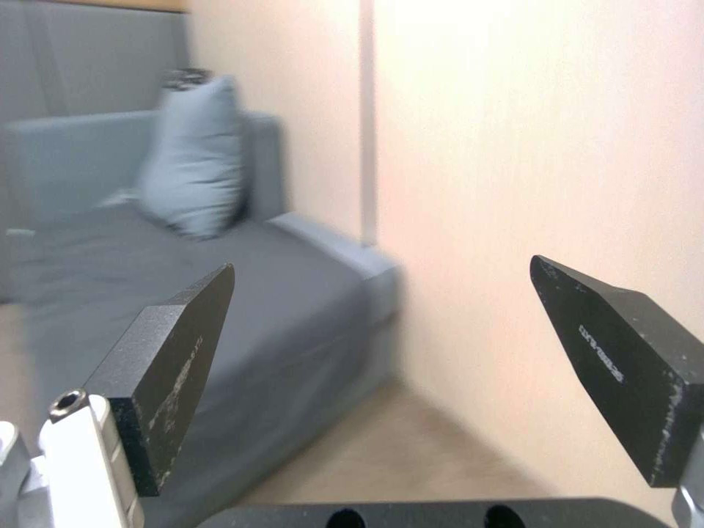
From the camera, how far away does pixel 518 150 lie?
0.66m

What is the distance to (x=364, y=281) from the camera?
85.5 cm

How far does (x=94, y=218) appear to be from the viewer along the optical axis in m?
1.23

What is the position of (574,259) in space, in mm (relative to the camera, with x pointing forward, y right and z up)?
(626, 389, 10)

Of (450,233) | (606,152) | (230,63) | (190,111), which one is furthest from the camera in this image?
(230,63)

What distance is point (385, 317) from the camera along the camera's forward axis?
91.8 cm

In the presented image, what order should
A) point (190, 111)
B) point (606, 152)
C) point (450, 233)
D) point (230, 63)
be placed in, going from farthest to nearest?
point (230, 63) → point (190, 111) → point (450, 233) → point (606, 152)

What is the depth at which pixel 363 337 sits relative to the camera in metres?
0.85

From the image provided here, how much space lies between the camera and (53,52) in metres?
1.42

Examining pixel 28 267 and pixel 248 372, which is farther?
pixel 28 267

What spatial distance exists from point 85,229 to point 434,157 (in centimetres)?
112.6

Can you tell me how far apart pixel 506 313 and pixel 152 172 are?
117.5 centimetres

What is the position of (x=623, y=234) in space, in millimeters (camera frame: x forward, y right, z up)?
(563, 429, 39)

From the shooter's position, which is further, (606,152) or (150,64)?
(150,64)

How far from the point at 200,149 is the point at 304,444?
0.77m

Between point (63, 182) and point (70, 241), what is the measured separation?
1.626ft

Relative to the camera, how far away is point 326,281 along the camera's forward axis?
849 millimetres

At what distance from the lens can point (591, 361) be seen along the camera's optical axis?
0.10 meters

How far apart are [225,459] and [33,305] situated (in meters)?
0.55

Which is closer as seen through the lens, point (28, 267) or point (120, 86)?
point (28, 267)

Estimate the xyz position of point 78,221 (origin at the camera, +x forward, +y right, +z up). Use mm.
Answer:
(1228, -959, 119)

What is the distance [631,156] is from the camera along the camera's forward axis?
0.54 m

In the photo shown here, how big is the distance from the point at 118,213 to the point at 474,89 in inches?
48.55
